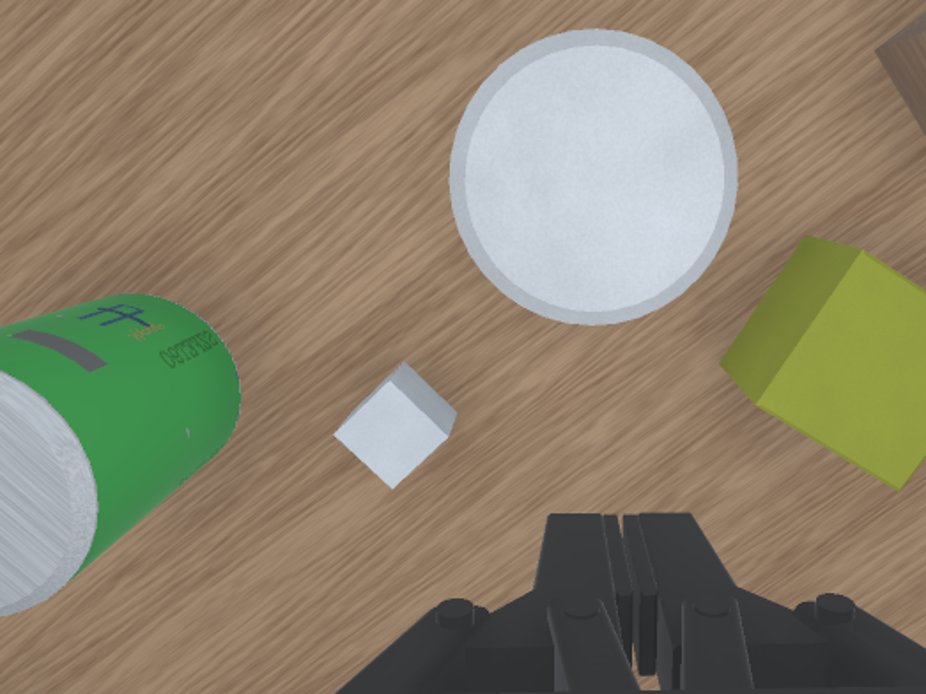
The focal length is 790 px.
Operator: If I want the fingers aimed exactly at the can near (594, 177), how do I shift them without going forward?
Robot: Left 1 mm, up 61 mm
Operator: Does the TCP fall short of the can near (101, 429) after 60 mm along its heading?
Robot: Yes
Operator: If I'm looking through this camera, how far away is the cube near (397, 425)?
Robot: 286 mm
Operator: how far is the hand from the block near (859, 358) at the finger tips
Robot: 151 mm
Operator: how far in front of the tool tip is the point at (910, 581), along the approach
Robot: 185 mm
